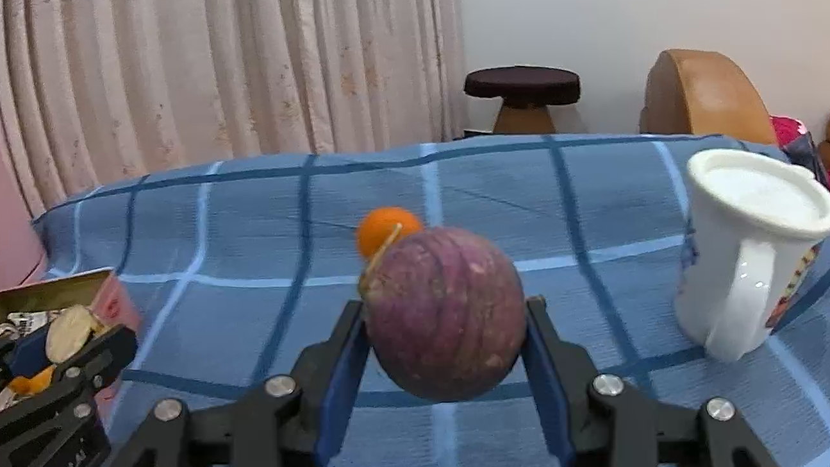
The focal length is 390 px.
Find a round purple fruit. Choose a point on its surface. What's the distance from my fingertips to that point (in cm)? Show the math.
Where the fingertips would meet: at (444, 321), depth: about 12.9 cm
Round purple fruit: at (447, 319), depth: about 9.2 cm
Forward = object depth - fingertip depth = 9.2 - 12.9 = -3.7 cm
Right of the fingertips: about 0.1 cm
Down from the fingertips: about -1.1 cm
Distance = sqrt(forward^2 + right^2 + down^2) = sqrt((-3.7)^2 + 0.1^2 + (-1.1)^2) = 3.9 cm
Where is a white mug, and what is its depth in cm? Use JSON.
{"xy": [748, 261], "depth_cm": 13.6}
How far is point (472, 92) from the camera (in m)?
1.955
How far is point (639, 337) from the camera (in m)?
0.204
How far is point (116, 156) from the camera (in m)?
0.817
